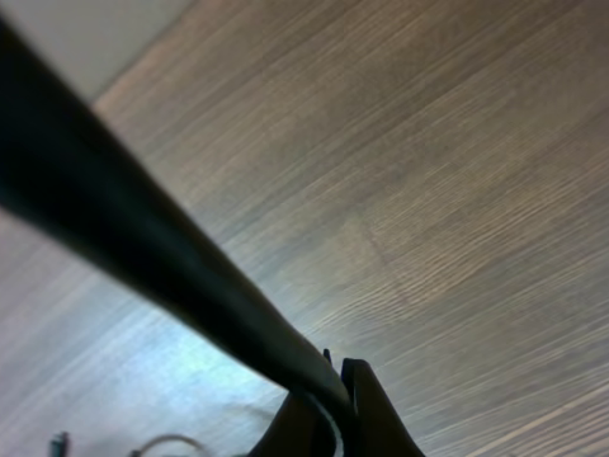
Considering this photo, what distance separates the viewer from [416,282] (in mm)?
344

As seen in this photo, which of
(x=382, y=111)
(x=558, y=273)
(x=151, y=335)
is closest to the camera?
(x=558, y=273)

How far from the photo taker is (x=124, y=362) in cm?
45.6

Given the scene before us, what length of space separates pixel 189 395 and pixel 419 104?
0.36 meters

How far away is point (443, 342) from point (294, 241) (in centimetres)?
15.8

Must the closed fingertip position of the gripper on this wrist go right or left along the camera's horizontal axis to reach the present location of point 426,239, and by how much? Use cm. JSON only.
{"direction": "right", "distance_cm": 9.6}

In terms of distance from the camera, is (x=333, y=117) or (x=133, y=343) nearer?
(x=333, y=117)

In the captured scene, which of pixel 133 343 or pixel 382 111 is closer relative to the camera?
pixel 382 111

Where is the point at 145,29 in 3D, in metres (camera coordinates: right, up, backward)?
(-0.166, 0.209, -0.445)

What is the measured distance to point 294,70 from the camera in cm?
39.8

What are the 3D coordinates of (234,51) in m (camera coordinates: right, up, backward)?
(-0.071, 0.180, -0.425)

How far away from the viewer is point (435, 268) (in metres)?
0.34

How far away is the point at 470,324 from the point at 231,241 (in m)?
0.23

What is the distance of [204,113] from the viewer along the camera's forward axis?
0.43 m

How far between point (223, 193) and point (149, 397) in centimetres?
22.7

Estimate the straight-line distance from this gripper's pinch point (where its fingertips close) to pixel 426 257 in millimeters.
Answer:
266

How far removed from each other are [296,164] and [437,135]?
0.13 metres

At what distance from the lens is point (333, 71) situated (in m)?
0.38

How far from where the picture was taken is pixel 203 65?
0.44 meters

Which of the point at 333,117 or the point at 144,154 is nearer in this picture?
the point at 333,117

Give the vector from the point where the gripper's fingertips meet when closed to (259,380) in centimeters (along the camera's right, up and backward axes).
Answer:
(-5.0, -10.9, -30.1)

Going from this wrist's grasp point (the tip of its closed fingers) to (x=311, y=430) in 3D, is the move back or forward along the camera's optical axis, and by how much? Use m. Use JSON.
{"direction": "back", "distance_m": 0.032}

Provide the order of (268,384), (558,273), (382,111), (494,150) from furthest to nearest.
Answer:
(268,384), (382,111), (494,150), (558,273)

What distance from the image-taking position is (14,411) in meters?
0.51

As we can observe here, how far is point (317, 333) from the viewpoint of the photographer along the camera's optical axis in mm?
375

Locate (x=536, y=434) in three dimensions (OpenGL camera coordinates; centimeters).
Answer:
(18.0, -16.1, -30.4)

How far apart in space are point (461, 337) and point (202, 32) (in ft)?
1.29
